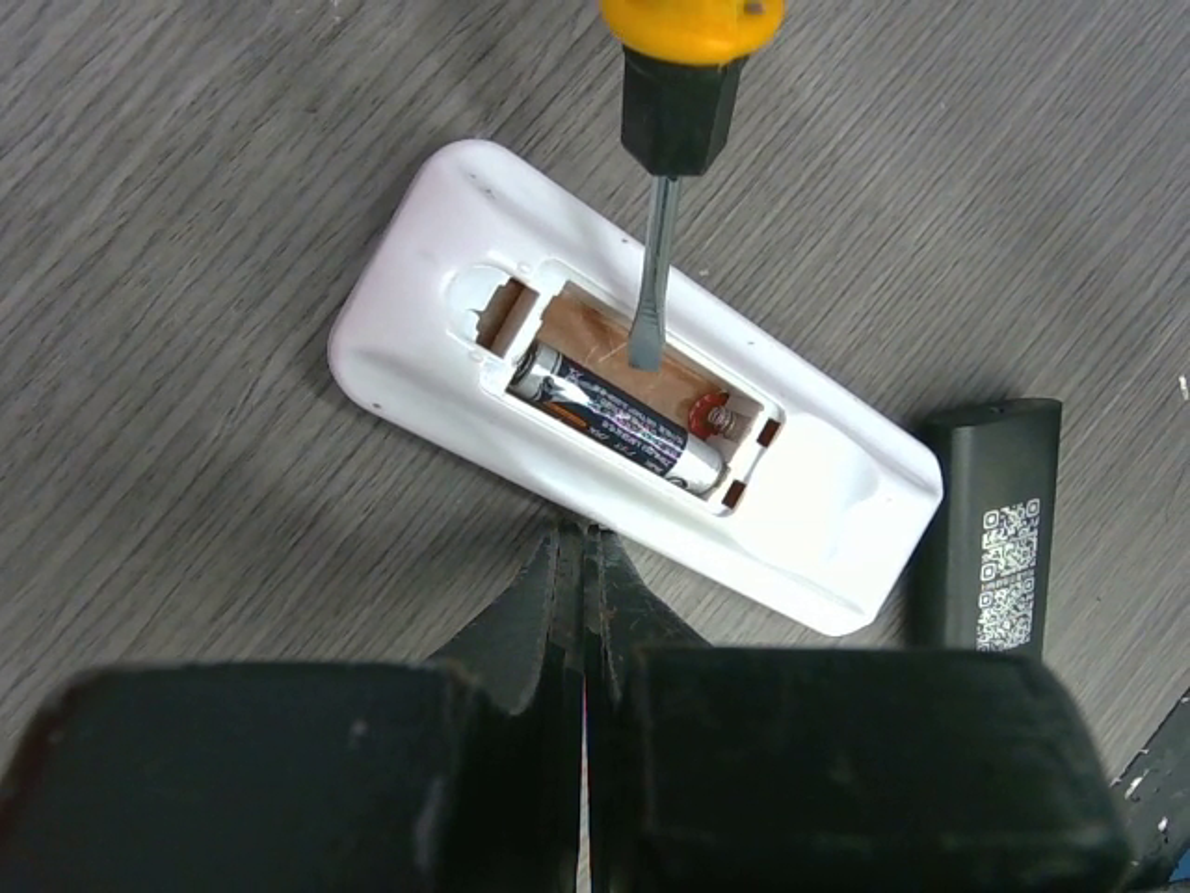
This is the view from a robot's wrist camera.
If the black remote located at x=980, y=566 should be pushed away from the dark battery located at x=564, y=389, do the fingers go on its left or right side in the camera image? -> Left.
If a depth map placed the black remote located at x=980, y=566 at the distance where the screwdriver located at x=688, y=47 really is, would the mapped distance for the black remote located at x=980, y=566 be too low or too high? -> Too low.
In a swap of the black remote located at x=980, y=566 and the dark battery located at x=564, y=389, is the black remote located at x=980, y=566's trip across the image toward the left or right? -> Left.
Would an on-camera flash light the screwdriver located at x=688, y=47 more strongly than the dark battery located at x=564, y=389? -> Yes.
